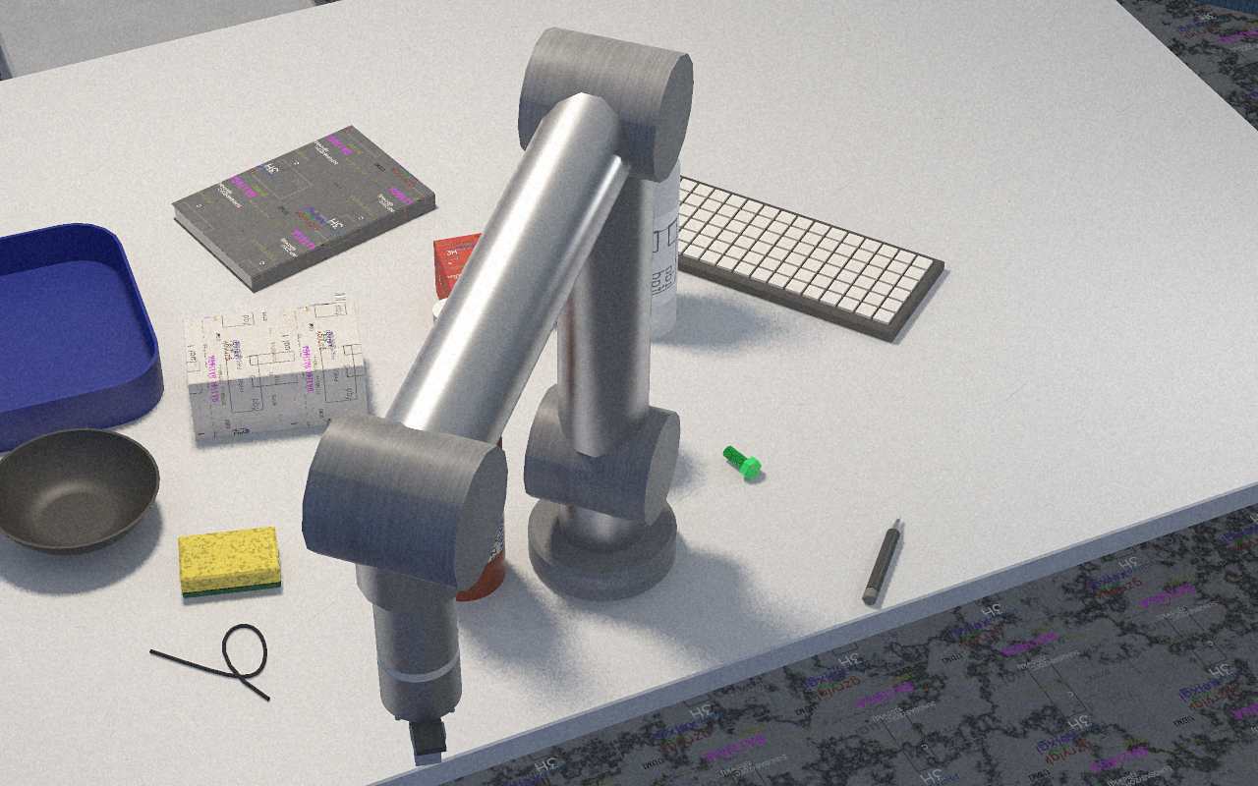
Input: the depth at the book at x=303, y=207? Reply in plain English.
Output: Maybe 2.65 m.
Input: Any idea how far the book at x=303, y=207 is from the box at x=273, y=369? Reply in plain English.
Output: 0.31 m
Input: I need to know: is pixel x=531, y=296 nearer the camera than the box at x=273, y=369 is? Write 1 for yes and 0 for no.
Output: 1
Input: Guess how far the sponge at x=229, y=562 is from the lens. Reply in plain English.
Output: It's 2.27 m away.
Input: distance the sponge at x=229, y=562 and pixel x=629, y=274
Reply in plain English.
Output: Looks like 0.47 m.
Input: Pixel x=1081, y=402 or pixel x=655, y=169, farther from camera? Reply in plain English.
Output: Pixel x=1081, y=402.
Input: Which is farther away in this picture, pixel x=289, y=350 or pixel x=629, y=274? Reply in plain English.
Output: Pixel x=289, y=350 lies farther out.
